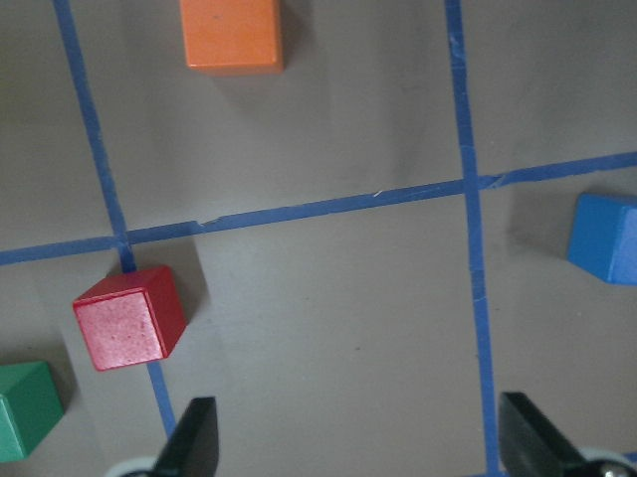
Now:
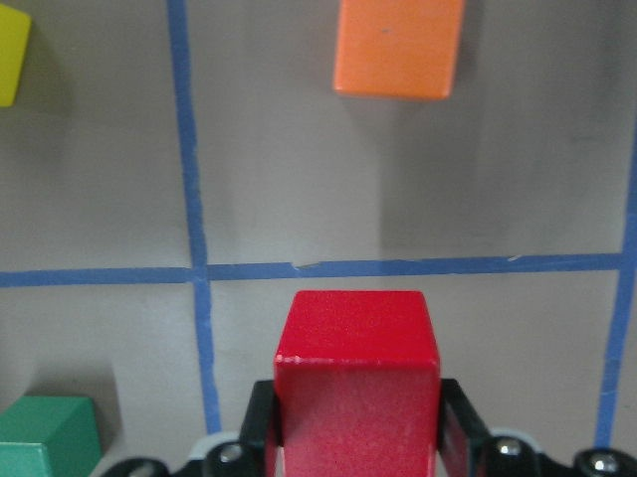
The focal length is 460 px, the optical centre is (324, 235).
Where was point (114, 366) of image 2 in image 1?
[62, 330]
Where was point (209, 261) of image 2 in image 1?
[127, 228]
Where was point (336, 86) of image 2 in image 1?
[189, 65]
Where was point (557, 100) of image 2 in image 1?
[387, 58]
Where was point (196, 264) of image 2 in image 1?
[117, 232]
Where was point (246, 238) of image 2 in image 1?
[154, 204]
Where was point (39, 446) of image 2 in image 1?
[1, 398]
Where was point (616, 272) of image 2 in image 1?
[463, 196]
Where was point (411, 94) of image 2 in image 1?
[247, 64]
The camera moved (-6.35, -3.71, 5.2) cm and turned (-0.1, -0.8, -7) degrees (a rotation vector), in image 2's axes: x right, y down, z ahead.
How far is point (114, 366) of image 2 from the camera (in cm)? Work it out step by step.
In image 1: (62, 330)
Lens distortion: small
Corrected for the turn = (62, 330) rotated by (0.1, 0.8, 7) degrees = (61, 296)
Disparity in y = 296 - 366 = -70 px
Pixels from centre = 296 - 235 = 61 px
Depth = (focal length × move down - pixels from centre × move ahead) / disparity = (460 × (-3.71) - 61 × 5.2) / (-70) = (-1706.6 - 317.2) / (-70) = -2023.8 / (-70) = 28.9 cm
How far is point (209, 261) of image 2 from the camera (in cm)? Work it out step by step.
In image 1: (127, 228)
Lens distortion: small
Corrected for the turn = (127, 228) rotated by (0.1, 0.8, 7) degrees = (137, 204)
Disparity in x = 137 - 209 = -72 px
Pixels from centre = 137 - 324 = -187 px
Depth = (focal length × move right - pixels from centre × move ahead) / disparity = (460 × (-6.35) - (-187) × 5.2) / (-72) = (-2921 - (-972.4)) / (-72) = -1948.6 / (-72) = 27.1 cm
